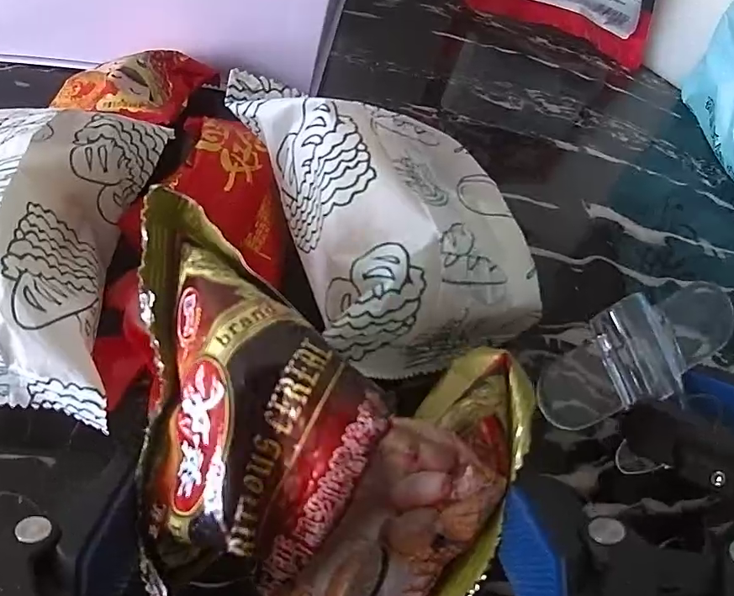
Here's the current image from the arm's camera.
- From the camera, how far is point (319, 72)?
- Maybe 21.6 cm.
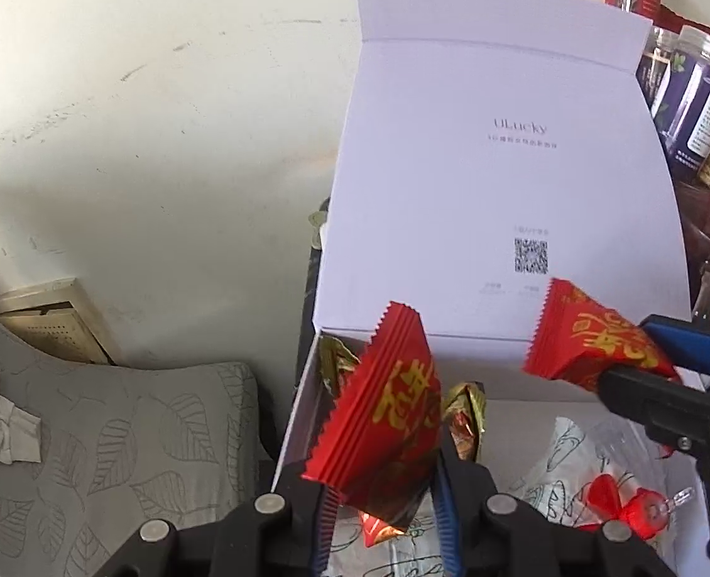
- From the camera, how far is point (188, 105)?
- Maybe 36.9 cm.
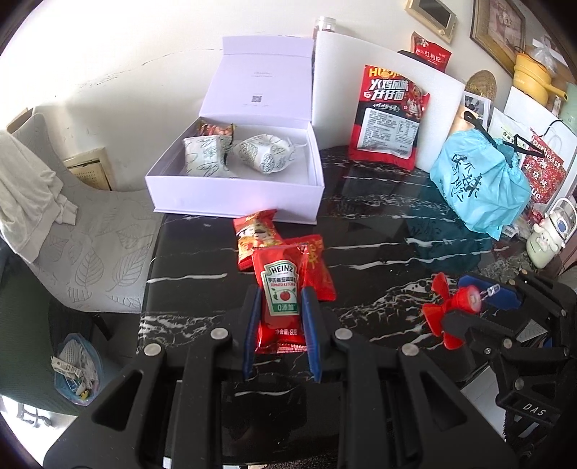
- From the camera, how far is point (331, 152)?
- Maybe 42.7 cm.
